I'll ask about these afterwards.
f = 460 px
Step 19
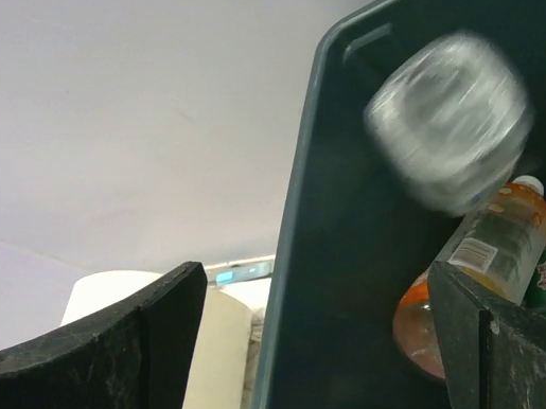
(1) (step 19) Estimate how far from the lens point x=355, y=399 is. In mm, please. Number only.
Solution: 244
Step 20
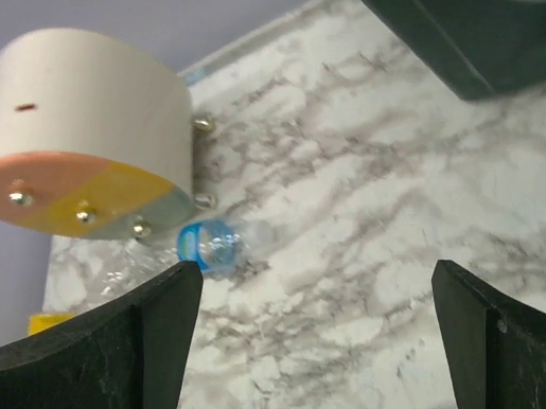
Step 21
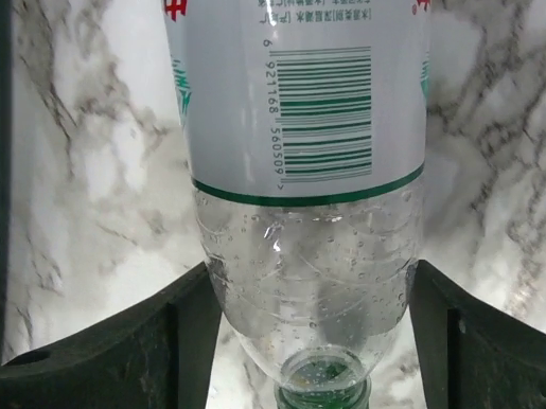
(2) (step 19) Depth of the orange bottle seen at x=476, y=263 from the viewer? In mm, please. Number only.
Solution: 286
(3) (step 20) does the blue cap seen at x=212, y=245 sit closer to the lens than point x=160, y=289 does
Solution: nope
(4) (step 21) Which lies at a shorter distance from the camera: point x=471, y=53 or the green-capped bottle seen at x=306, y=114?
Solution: green-capped bottle seen at x=306, y=114
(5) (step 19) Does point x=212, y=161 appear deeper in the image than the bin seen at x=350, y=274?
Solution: yep
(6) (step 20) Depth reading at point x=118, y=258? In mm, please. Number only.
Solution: 764
